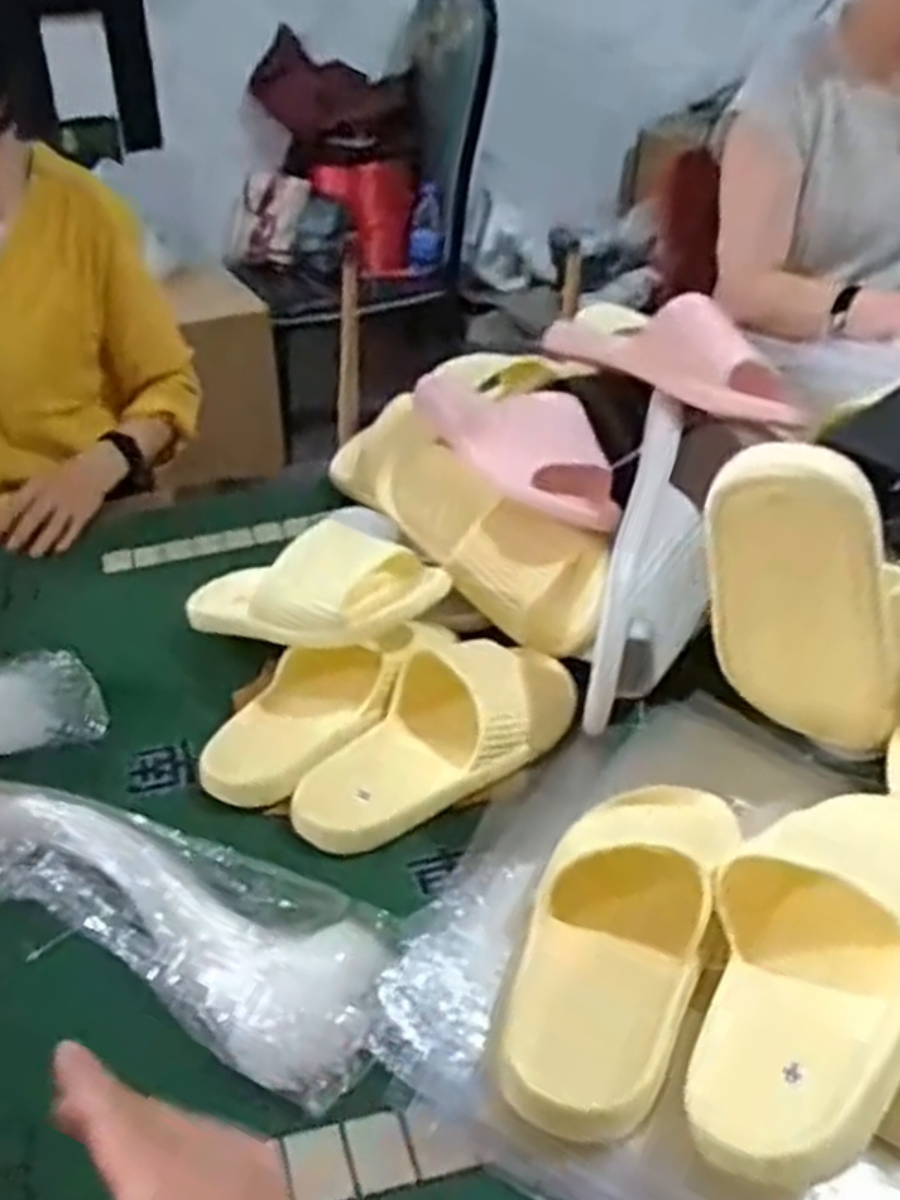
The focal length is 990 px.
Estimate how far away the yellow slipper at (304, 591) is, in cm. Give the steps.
Edge pixels: (187, 615), (451, 583)
True size across the line of sight ≈ 20.6 cm
Apparent size = √((451 − 187)² + (615 − 583)²) = 266 px
Depth = focal length × true size / apparent size = 990 × 20.6 / 266 = 76.7 cm
